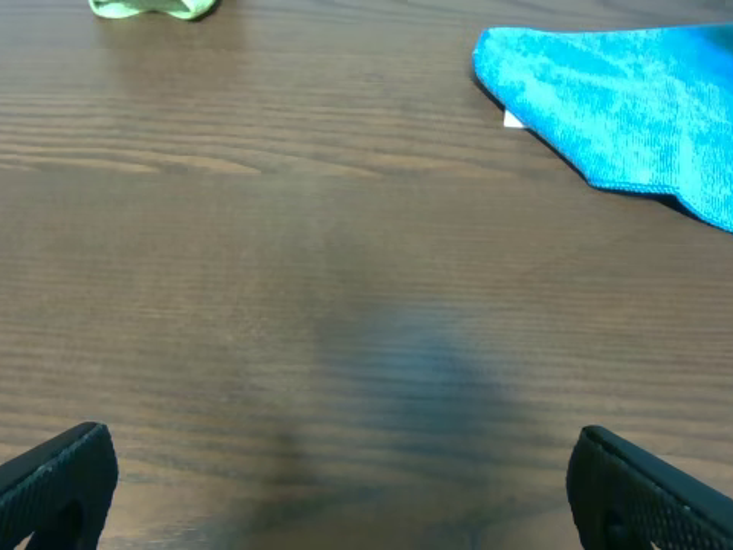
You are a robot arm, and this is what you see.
<question>Estimate depth: the spot at pixel 694,90. A rough figure will do.</question>
<answer>36 cm</answer>
<question>Depth-wise, the spot at pixel 214,281 or the spot at pixel 136,116: which comes first?</question>
<answer>the spot at pixel 214,281</answer>
<question>What's the z-distance of the spot at pixel 71,188 from the camera? A rough figure will do.</question>
<answer>28 cm</answer>
<question>What's the camera depth reading for the spot at pixel 205,213? A rough figure will do.</question>
<answer>28 cm</answer>
<question>Is it the case that the spot at pixel 19,391 lies farther from the camera than the spot at pixel 646,274?</question>
<answer>no</answer>
<question>what is distance between the spot at pixel 19,391 and the spot at pixel 136,116
A rough figure will do.</question>
<answer>20 cm</answer>
